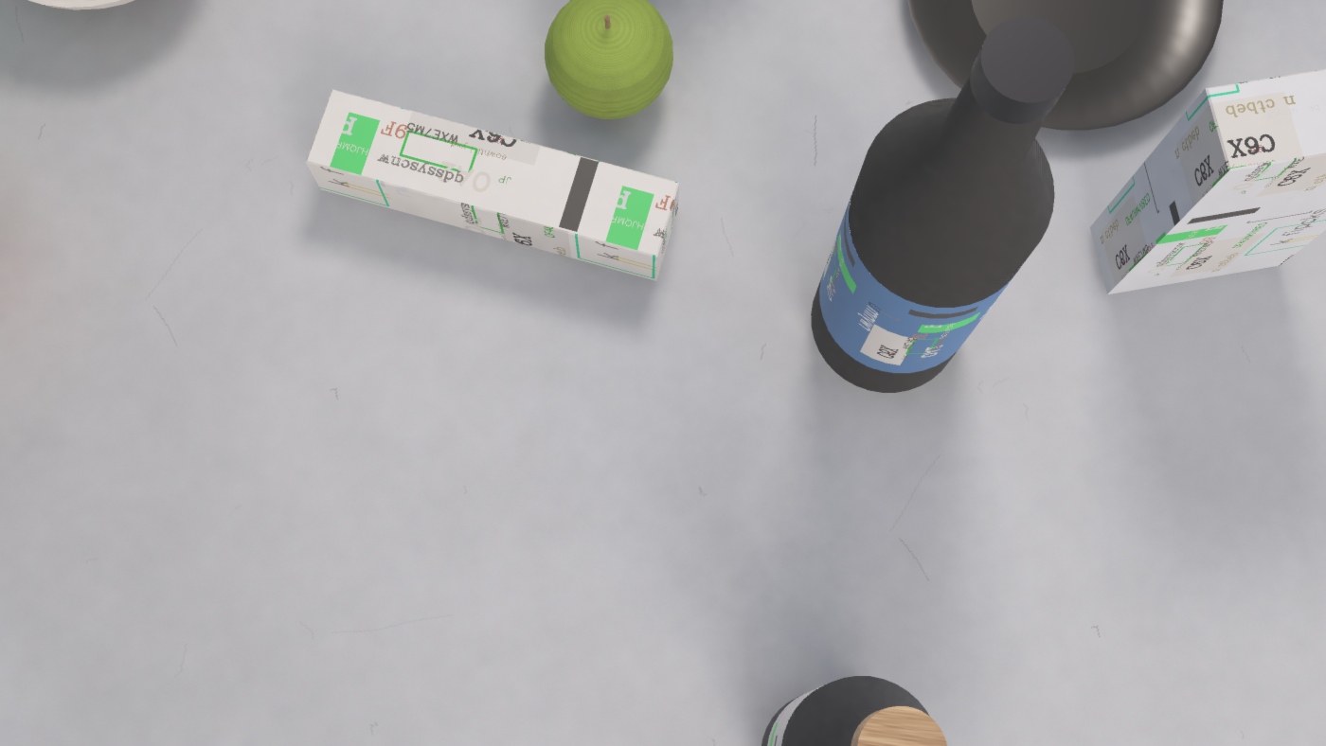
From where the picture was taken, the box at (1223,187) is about 65 cm away.
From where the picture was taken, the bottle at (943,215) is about 58 cm away.
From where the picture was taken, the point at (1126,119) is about 80 cm away.
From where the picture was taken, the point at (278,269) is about 79 cm away.
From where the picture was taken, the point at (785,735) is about 62 cm away.
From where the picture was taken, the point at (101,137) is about 81 cm away.
